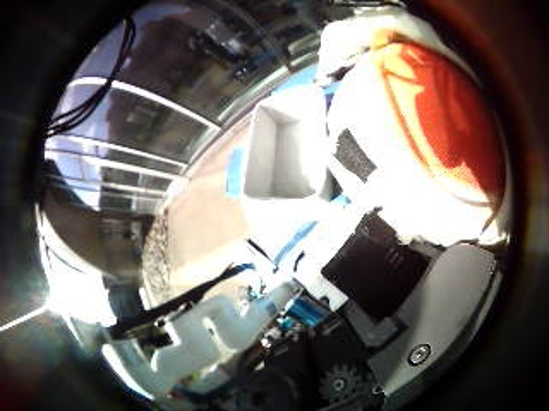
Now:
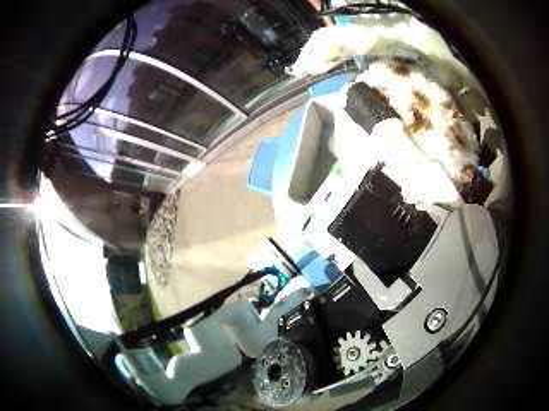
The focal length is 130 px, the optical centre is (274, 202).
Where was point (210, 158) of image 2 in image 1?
[191, 173]
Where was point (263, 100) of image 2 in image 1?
[234, 110]
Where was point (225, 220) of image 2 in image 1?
[213, 232]
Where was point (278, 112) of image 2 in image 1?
[248, 120]
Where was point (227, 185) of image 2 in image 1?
[211, 198]
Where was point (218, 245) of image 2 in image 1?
[211, 258]
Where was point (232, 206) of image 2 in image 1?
[218, 217]
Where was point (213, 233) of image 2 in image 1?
[204, 247]
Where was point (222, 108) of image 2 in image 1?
[196, 123]
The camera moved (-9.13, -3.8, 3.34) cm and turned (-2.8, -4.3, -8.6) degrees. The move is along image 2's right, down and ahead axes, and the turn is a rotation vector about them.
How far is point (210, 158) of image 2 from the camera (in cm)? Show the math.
Match in image 1: (191, 173)
Lens distortion: too large to triangulate
Estimated depth: about 243.0 cm
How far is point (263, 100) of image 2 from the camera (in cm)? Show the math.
Match in image 1: (234, 110)
Lens distortion: too large to triangulate
Estimated depth: about 145.4 cm
